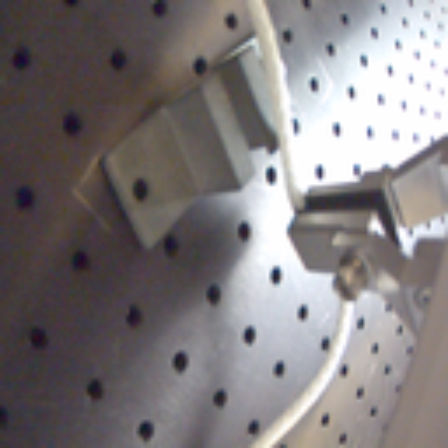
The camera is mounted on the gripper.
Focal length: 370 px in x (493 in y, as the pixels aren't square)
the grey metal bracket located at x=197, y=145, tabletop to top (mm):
29
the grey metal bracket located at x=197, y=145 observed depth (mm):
126
